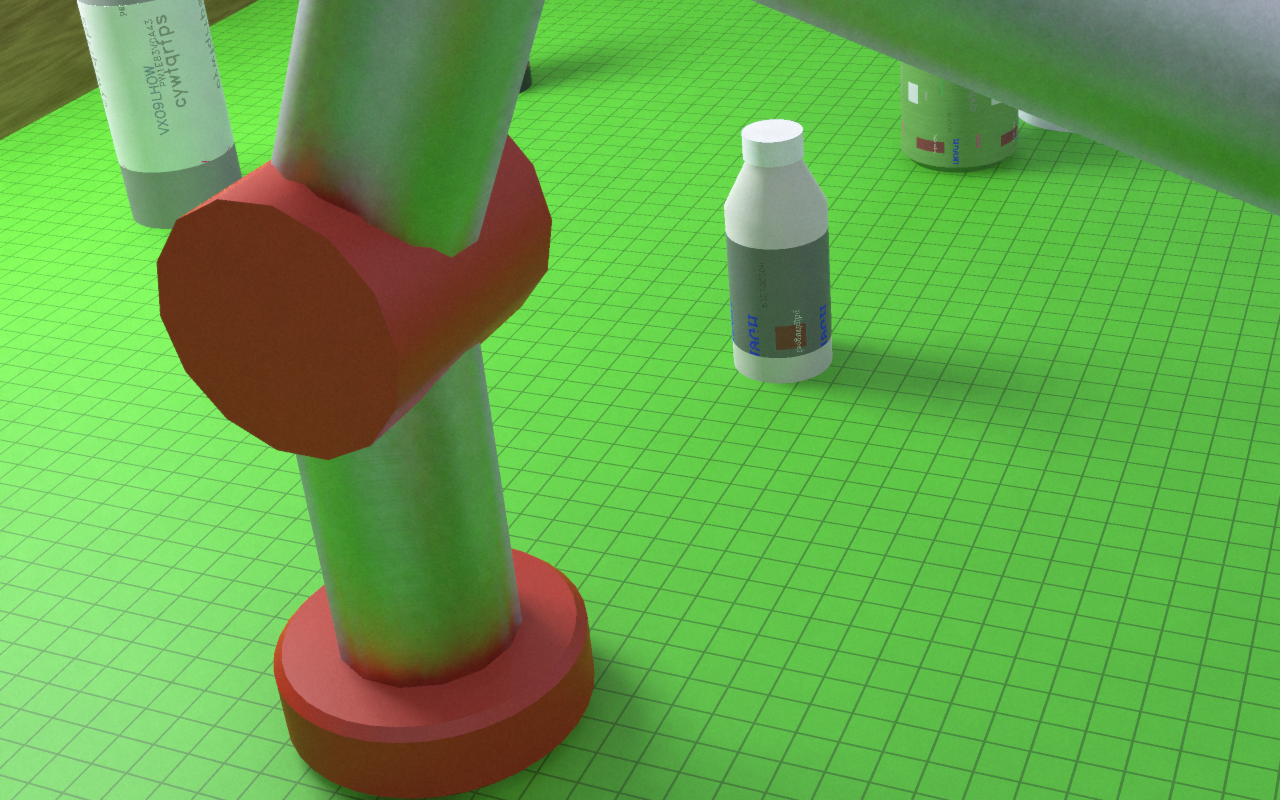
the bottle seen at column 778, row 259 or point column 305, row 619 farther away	bottle seen at column 778, row 259
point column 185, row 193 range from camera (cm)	109.9
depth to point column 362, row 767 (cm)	62.0
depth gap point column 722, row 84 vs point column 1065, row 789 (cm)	65.3
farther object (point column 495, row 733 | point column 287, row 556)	point column 287, row 556
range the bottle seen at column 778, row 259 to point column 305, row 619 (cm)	30.2
